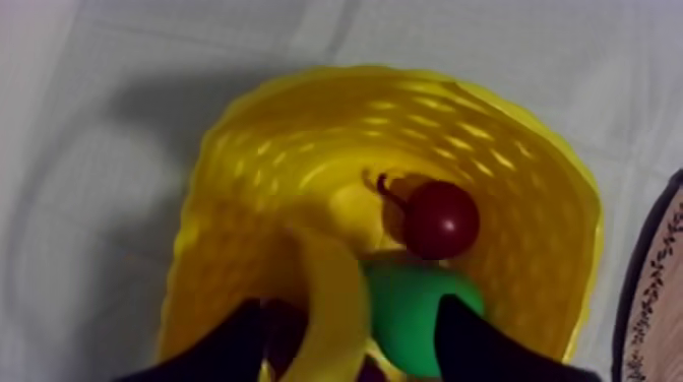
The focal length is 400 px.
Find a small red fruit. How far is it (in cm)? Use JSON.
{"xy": [442, 218], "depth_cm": 23.6}
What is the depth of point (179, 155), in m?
0.281
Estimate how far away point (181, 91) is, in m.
0.283
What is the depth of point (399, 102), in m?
0.192
